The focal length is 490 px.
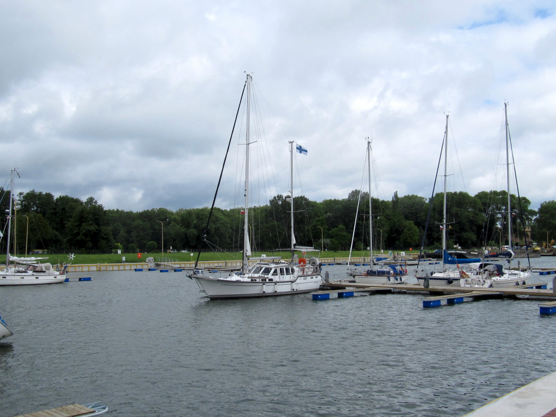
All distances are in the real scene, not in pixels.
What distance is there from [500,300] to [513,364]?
20016 mm

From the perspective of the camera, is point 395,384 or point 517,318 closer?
point 395,384

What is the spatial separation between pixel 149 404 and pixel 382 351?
34.0ft

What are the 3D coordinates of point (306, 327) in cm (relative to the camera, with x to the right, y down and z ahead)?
(155, 653, 2676)

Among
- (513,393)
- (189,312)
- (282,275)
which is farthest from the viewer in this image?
(282,275)

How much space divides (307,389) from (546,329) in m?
15.6

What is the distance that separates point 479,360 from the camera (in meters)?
18.6

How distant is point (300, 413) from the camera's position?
13466 mm

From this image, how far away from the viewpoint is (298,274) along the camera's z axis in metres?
41.5

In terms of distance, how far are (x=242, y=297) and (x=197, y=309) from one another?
4870 mm

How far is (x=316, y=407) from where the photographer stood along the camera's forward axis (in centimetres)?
1386

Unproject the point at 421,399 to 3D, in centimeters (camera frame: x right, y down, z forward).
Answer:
(425, 565, 1433)

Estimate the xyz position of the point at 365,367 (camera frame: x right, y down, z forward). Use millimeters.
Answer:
(3269, 5912, 18081)

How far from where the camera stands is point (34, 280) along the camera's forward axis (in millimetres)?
54918

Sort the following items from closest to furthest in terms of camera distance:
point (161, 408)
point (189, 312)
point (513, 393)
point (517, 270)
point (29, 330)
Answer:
point (513, 393) < point (161, 408) < point (29, 330) < point (189, 312) < point (517, 270)

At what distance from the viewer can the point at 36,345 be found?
22.6m

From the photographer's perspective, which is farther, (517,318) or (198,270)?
(198,270)

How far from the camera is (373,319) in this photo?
2911 cm

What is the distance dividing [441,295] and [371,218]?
45.7ft

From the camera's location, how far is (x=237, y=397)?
15.0 m

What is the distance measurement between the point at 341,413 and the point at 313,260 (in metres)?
34.6

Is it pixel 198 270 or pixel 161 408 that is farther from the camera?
pixel 198 270

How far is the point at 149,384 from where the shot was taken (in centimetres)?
1635
